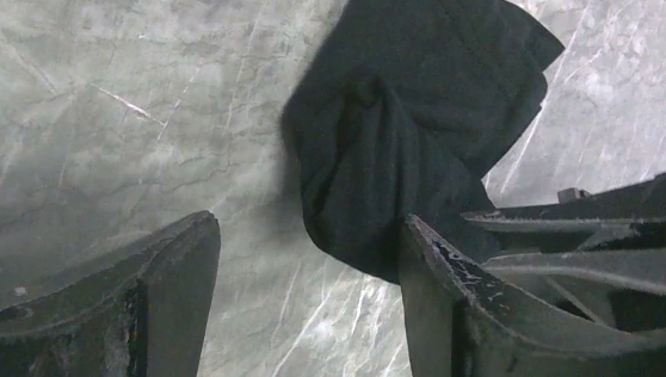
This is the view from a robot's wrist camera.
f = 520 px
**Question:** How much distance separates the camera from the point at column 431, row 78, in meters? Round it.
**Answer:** Approx. 0.19 m

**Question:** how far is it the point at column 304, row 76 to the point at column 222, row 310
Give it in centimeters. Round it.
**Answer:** Approx. 8 cm

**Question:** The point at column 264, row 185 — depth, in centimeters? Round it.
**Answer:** Approx. 16 cm

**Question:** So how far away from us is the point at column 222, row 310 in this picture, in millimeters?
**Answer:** Approx. 167 mm

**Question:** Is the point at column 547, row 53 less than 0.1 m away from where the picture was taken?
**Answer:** No

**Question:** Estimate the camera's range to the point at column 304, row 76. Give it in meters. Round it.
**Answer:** Approx. 0.16 m

